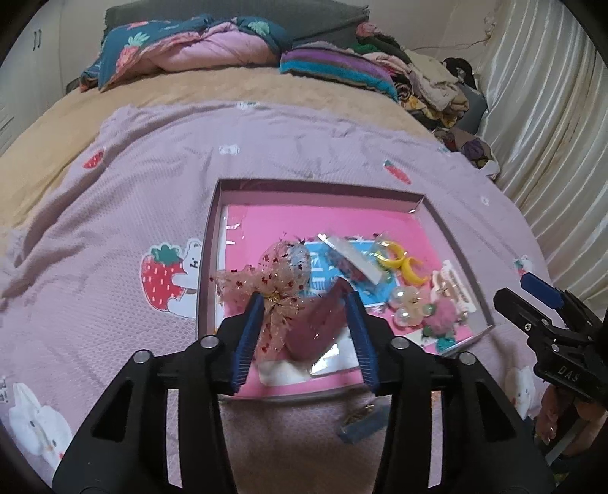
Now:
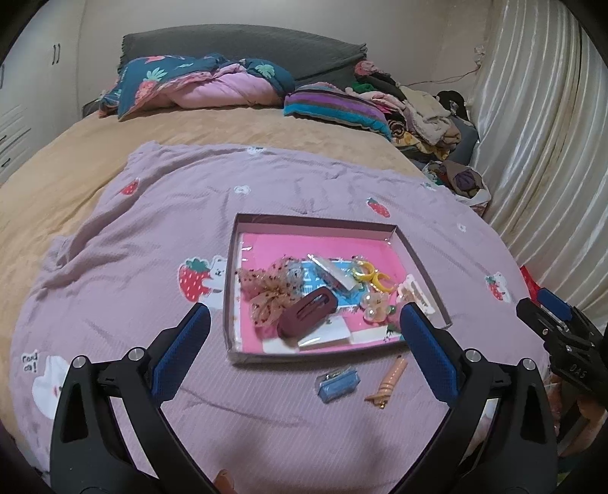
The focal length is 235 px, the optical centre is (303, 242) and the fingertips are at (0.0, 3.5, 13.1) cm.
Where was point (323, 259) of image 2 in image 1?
[337, 238]
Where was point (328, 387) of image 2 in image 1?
[355, 433]
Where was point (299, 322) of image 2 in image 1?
[313, 339]
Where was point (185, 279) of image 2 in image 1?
[149, 276]
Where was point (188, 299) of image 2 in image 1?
[154, 305]
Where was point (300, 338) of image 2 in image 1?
[315, 361]
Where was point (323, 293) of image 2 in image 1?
[342, 289]
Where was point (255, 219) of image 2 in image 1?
[245, 186]
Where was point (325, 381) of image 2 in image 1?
[351, 424]
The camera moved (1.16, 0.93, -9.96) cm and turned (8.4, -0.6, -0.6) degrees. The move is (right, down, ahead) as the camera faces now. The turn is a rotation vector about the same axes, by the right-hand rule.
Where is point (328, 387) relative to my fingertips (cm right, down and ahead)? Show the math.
In image 1: (355, 433)
Lens distortion: too large to triangulate
Estimated depth ≈ 20.3 cm
Right of the camera ≈ 2.4 cm
Down from the camera ≈ 14.6 cm
Offset = (right, down, depth) - fingertips = (2.4, 14.6, 20.3) - (0.0, 3.5, 13.1) = (2.4, 11.1, 7.2) cm
Would closing now pinch that exact spot? no
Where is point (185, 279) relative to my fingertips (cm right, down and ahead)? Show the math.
In image 1: (149, 276)
Lens distortion: too large to triangulate
Estimated depth ≈ 28.8 cm
Right of the camera ≈ -16.1 cm
Down from the camera ≈ 5.0 cm
Offset = (right, down, depth) - fingertips = (-16.1, 5.0, 28.8) - (0.0, 3.5, 13.1) = (-16.1, 1.5, 15.7) cm
Would closing now pinch that exact spot? no
